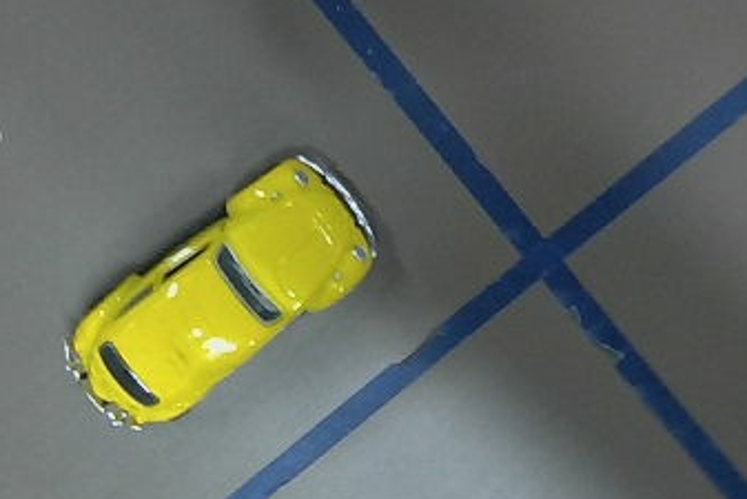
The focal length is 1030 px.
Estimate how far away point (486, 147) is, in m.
0.354
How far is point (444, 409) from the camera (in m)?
0.372
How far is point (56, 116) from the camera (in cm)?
35.0
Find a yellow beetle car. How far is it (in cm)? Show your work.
Position in the image: (291, 247)
Opposite edges: (86, 394), (356, 196)
Apparent size = sqrt((356 - 86)**2 + (394 - 196)**2) = 335 px
Actual size ~ 11.5 cm
Distance from the camera = focal length * actual size / apparent size = 1030 * 11.5 / 335 = 35.4 cm
